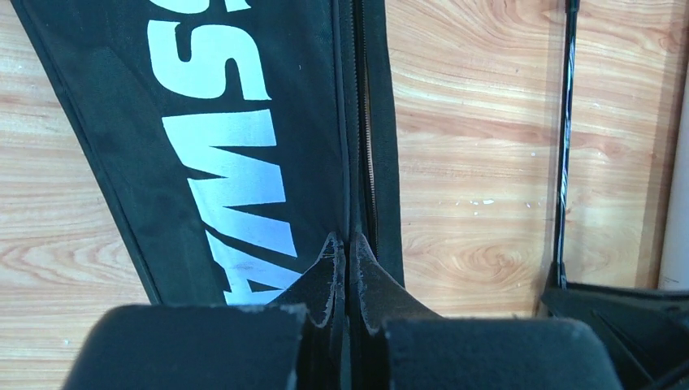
**Question:** Please report the distance between the lens and the spot at x=509, y=172.
**Answer:** About 26.8 cm.

**Question:** How far from the camera would you say the spot at x=66, y=160 is?
**Answer:** I'd estimate 18.6 cm.

**Question:** Tell me which of the spot at x=431, y=152 and the spot at x=595, y=198 is more distant from the lens.
**Answer:** The spot at x=595, y=198, it's more distant.

**Question:** Measure the spot at x=431, y=152 to the spot at x=512, y=291, straight line.
**Answer:** Roughly 13.3 cm.

